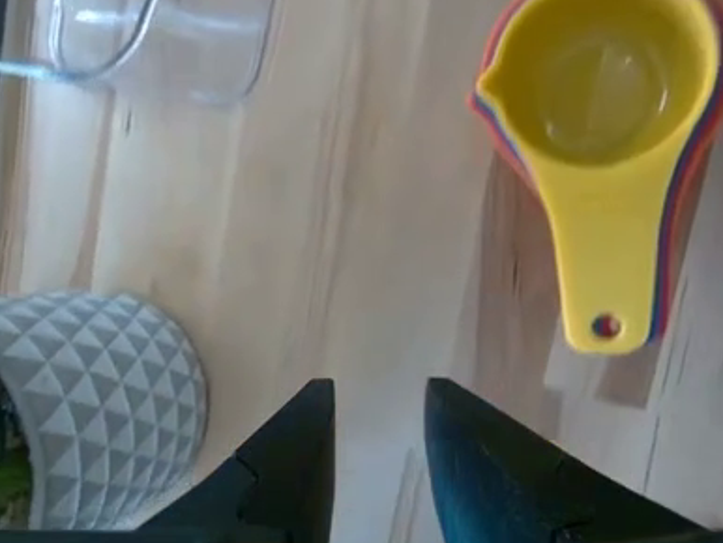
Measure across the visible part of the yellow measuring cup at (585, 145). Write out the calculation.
Physical span ≈ 7.4 cm
Opposite edges: (482, 115), (689, 175)
Span in pixels = sqrt((689 - 482)^2 + (175 - 115)^2) = 216 px
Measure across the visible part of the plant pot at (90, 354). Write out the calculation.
Physical span ≈ 12.0 cm
Opposite edges: (18, 296), (152, 499)
Span in pixels = sqrt((152 - 18)^2 + (499 - 296)^2) = 243 px
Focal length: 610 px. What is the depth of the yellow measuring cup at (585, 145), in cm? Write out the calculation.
Depth = focal length * physical span / span in pixels = 610 * 7.4 / 216 = 20.9 cm
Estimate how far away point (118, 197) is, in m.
0.363
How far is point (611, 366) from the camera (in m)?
0.271
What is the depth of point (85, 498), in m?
0.255
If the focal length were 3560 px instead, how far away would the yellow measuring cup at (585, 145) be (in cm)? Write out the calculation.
Depth = focal length * physical span / span in pixels = 3560 * 7.4 / 216 = 122.0 cm
